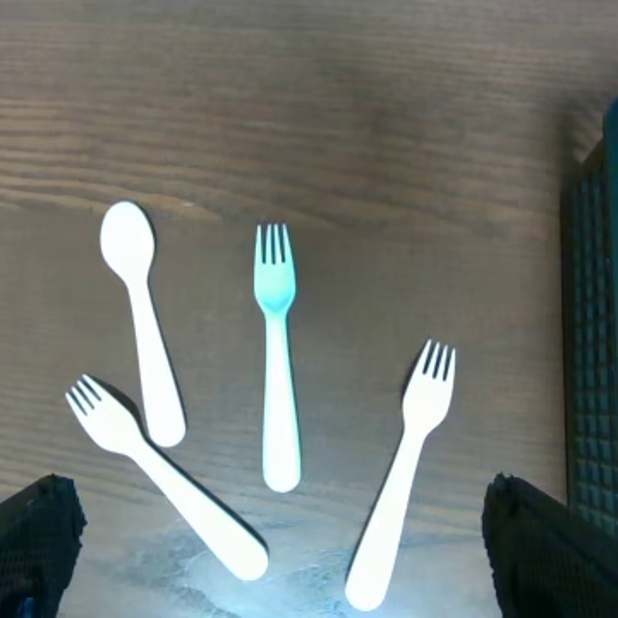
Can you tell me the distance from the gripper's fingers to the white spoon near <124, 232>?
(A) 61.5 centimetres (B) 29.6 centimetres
B
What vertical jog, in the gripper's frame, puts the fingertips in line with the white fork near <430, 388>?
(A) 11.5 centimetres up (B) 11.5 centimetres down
B
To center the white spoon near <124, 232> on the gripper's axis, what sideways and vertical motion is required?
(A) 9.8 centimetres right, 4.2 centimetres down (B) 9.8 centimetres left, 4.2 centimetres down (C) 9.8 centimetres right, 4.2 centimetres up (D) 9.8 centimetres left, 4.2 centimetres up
B
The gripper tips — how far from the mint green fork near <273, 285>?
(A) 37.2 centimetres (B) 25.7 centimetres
B
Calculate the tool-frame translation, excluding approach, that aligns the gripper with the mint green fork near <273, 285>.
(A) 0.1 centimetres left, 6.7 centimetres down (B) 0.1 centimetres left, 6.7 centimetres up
A
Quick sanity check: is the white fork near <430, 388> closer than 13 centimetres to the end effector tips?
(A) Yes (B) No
B
